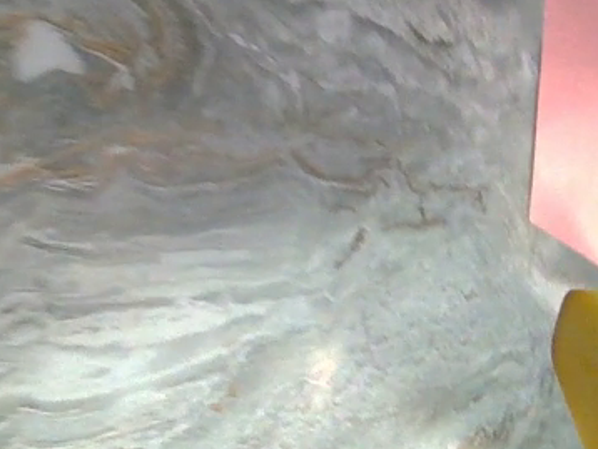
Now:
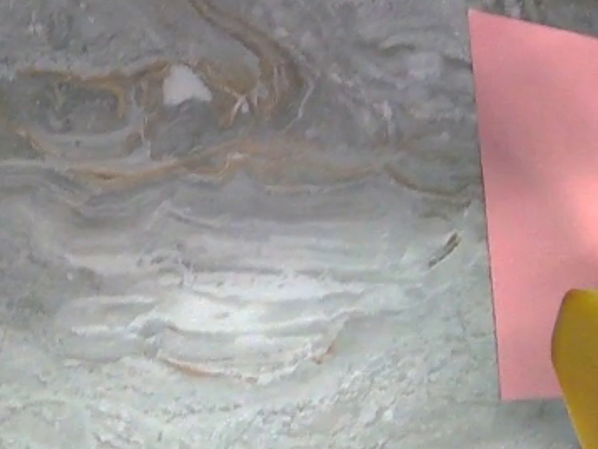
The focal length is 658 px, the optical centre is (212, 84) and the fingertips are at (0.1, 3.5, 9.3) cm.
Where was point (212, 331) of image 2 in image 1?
[86, 397]
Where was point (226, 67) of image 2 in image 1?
[102, 25]
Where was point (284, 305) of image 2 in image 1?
[177, 343]
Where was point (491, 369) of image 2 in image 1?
[395, 378]
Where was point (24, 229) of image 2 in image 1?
out of view
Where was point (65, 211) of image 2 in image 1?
out of view
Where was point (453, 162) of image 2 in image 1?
[361, 143]
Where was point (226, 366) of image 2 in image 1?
[104, 441]
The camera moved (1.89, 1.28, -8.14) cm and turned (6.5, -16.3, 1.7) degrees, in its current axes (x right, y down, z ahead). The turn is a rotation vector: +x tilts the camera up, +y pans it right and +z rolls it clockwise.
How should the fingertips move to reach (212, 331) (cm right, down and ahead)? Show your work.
In image 1: (86, 397)
Lens distortion: small
Corrected for the turn = (86, 397) rotated by (-6.5, 16.3, -1.7) degrees = (284, 491)
Disparity in y = 491 - 331 = 160 px
Pixels from centre = 491 - 84 = 407 px
Depth = (focal length × move down - pixels from centre × move ahead) / disparity = (658 × 1.28 - 407 × (-8.14)) / 160 = (842.24 - (-3312.98)) / 160 = 4155.22 / 160 = 26.0 cm
Right of the camera = (x - centre x) × depth / focal length = (212 - 212) × 26.0 / 658 = 0.0 cm
Down from the camera = (y - centre y) × depth / focal length = (331 - 84) × 26.0 / 658 = 9.8 cm
Offset = (right, down, depth) - fingertips = (0.0, 9.8, 26.0) - (0.1, 3.5, 9.3) = (-0.1, 6.3, 16.7) cm
Would the fingertips close on that exact spot? no
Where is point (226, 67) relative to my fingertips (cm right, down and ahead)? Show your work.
In image 1: (102, 25)
Lens distortion: small
Corrected for the turn = (102, 25) rotated by (-6.5, 16.3, -1.7) degrees = (290, 101)
Disparity in x = 290 - 226 = 64 px
Pixels from centre = 290 - 212 = 78 px
Depth = (focal length × move right - pixels from centre × move ahead) / disparity = (658 × 1.89 - 78 × (-8.14)) / 64 = (1243.62 - (-634.92)) / 64 = 1878.54 / 64 = 29.4 cm
Right of the camera = (x - centre x) × depth / focal length = (226 - 212) × 29.4 / 658 = 0.6 cm
Down from the camera = (y - centre y) × depth / focal length = (67 - 84) × 29.4 / 658 = -0.8 cm
Offset = (right, down, depth) - fingertips = (0.6, -0.8, 29.4) - (0.1, 3.5, 9.3) = (0.5, -4.3, 20.1) cm
Would the fingertips close on that exact spot? no
